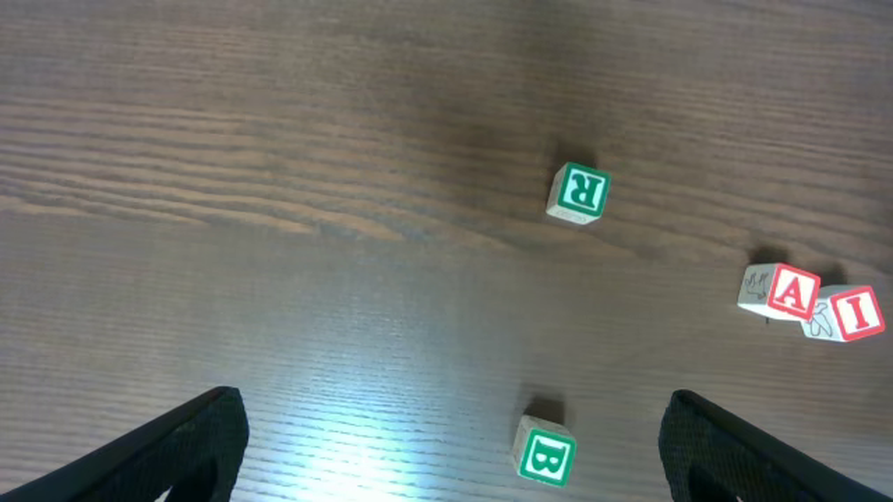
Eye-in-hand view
[request] How far across, left or right, is the number block seen at <847, 318> from the jaws? Answer in a sentence.
[reply] It's 25.2 centimeters to the right.
[request] What's the along-axis gap between the gripper tips and the number block seen at <847, 318>? Tell me briefly.
[reply] The number block seen at <847, 318>: 16.6 centimeters.
